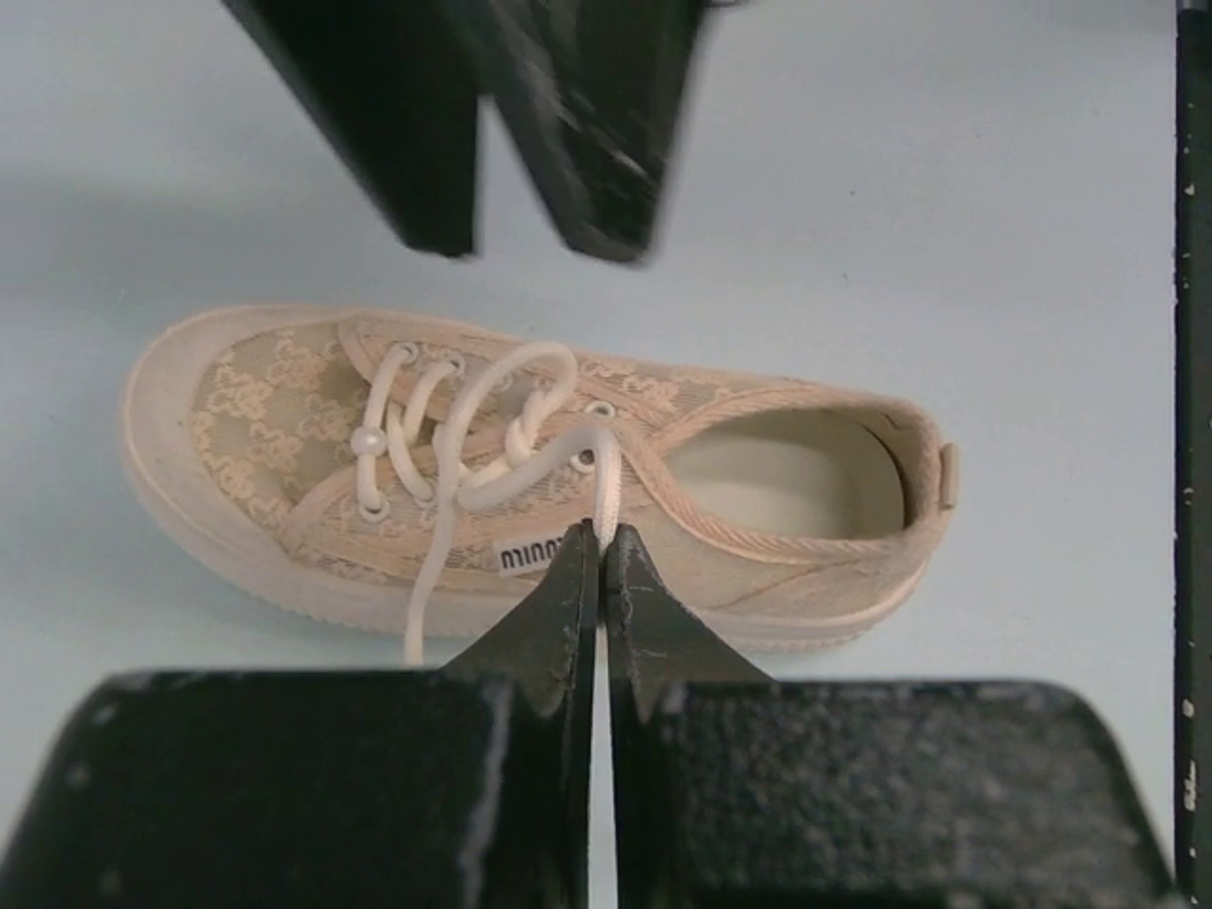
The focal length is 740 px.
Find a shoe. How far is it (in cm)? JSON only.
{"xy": [313, 445], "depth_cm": 22.3}
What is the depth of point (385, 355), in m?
0.215
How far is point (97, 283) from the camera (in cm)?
27.1
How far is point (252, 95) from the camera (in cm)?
29.7
